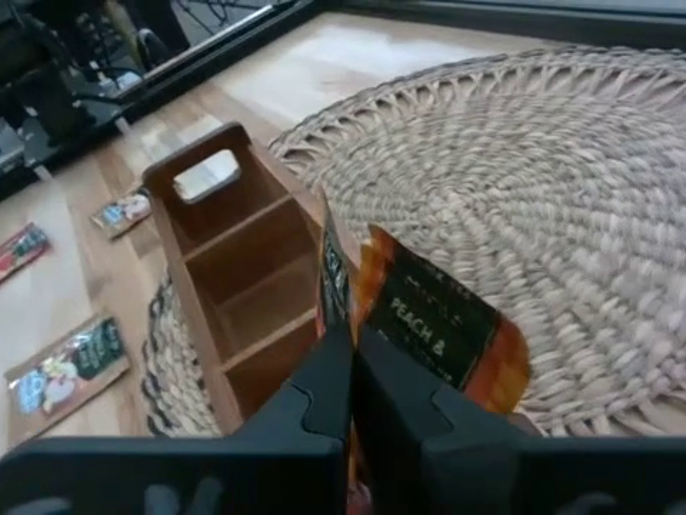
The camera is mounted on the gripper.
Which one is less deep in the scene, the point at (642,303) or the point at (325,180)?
Pretty sure it's the point at (642,303).
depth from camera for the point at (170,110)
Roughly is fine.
It's about 54 cm away.
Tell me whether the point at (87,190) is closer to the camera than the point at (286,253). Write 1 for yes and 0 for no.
0
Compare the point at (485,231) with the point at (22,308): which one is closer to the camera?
Going with the point at (485,231).
